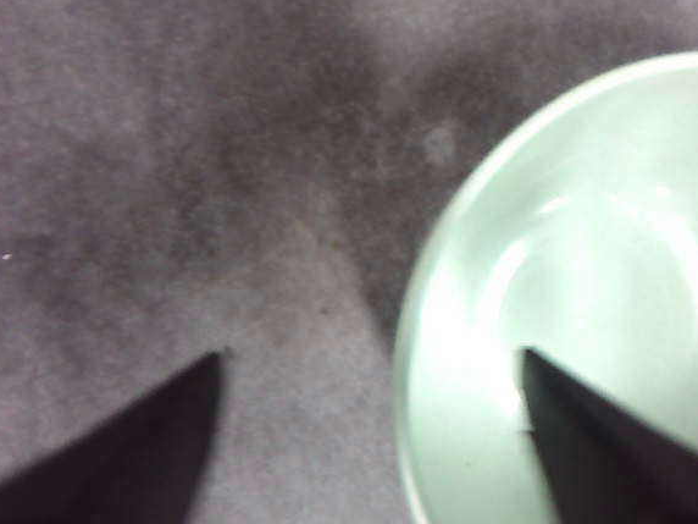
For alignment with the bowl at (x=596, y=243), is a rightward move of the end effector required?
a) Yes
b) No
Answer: a)
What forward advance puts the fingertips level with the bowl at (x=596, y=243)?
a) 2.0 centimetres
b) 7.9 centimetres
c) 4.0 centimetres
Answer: c)
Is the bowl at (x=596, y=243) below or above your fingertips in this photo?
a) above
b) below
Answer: a)
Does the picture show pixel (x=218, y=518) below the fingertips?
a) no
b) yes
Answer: b)
